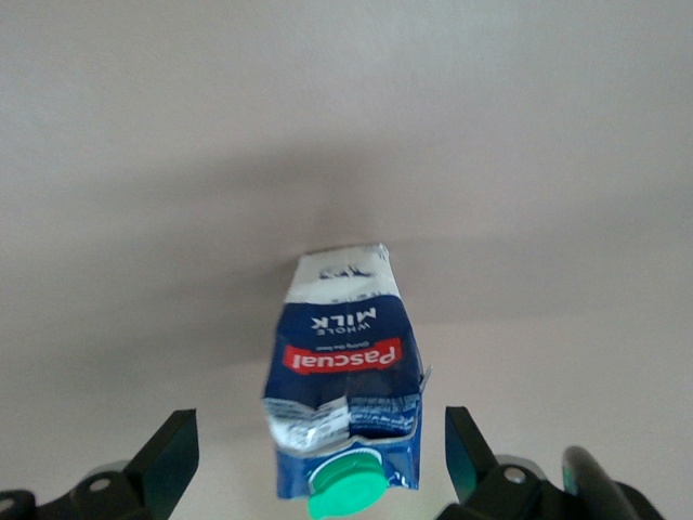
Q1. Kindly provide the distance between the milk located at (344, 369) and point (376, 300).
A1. Approximately 5.8 cm.

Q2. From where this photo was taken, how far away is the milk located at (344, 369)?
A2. About 17.2 cm.

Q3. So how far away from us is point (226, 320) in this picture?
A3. 36.9 cm or so.

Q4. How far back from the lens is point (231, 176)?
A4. Its depth is about 32.3 cm.

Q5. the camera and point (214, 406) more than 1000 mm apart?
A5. Nope.

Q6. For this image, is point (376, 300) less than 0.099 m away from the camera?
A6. Nope.

